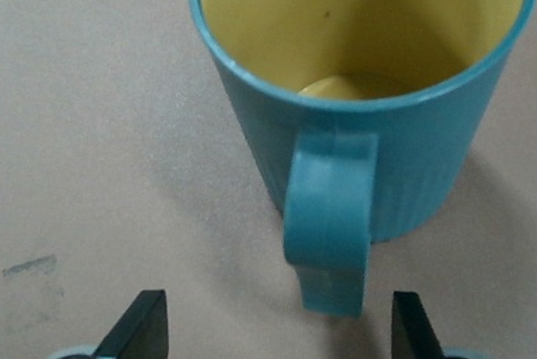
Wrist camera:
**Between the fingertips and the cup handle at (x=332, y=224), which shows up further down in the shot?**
The fingertips.

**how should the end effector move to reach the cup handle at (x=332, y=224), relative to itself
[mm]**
15 mm to the right, 49 mm up, 52 mm back.

